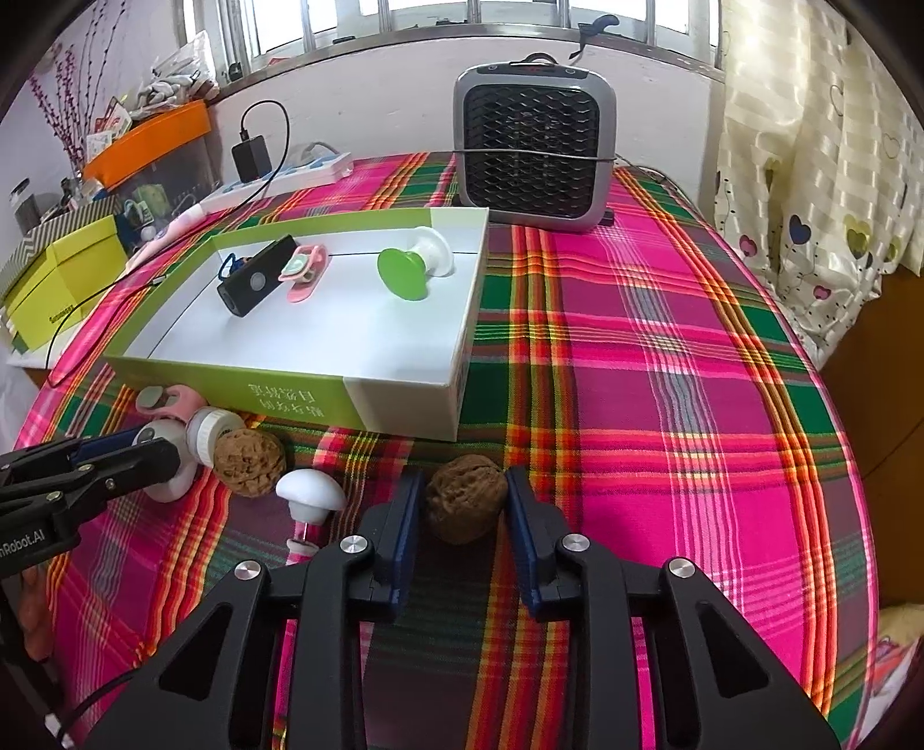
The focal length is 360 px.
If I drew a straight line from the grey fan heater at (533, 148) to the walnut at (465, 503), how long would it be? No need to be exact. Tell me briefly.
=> 0.22 metres
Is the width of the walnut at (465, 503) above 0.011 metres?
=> Yes.
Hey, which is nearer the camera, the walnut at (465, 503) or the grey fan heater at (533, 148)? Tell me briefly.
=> Closer: the walnut
